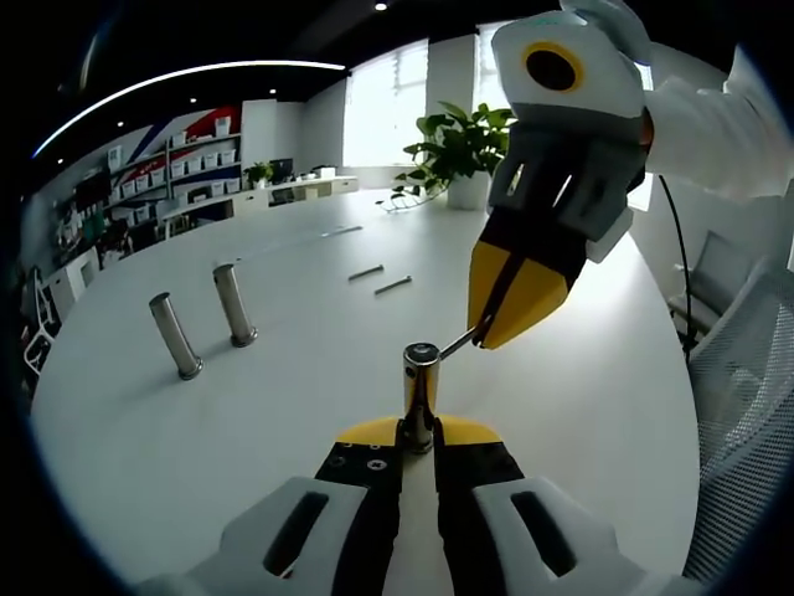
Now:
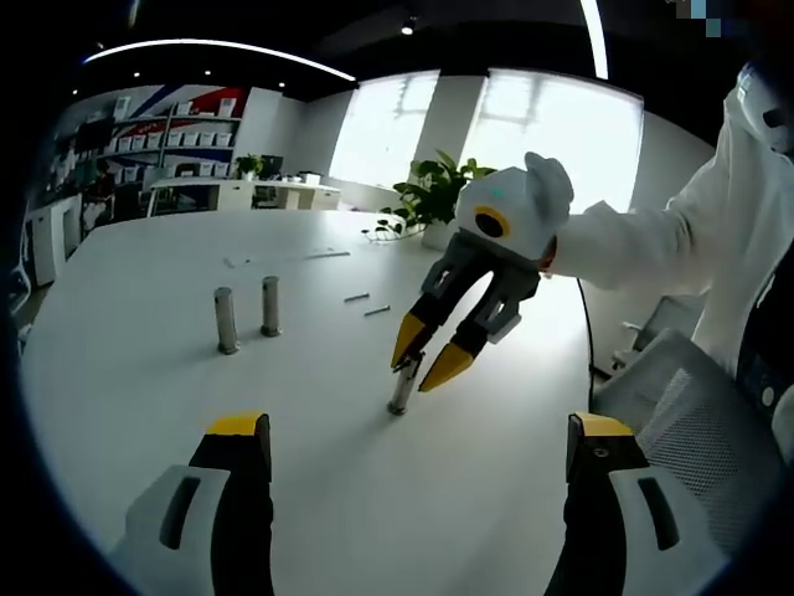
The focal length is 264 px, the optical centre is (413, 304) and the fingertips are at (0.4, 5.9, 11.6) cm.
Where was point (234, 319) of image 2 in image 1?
[183, 333]
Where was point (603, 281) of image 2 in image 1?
[705, 176]
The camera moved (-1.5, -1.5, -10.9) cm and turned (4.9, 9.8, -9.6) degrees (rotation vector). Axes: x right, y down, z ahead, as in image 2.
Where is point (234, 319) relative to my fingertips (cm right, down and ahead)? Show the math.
Match in image 1: (183, 333)
Lens distortion: too large to triangulate
Estimated depth ≈ 21.8 cm
Right of the camera ≈ -17.7 cm
Down from the camera ≈ 1.5 cm
Offset = (right, down, depth) − fingertips = (-17.7, 1.5, 21.8) − (0.4, 5.9, 11.6) = (-18.1, -4.4, 10.2) cm
Is that point where the fingertips would close? no
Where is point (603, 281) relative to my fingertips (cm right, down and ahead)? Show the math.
Match in image 1: (705, 176)
Lens distortion: too large to triangulate
Estimated depth ≈ 22.4 cm
Right of the camera ≈ 19.9 cm
Down from the camera ≈ -2.4 cm
Offset = (right, down, depth) − fingertips = (19.9, -2.4, 22.4) − (0.4, 5.9, 11.6) = (19.5, -8.3, 10.8) cm
Is that point where the fingertips would close? no
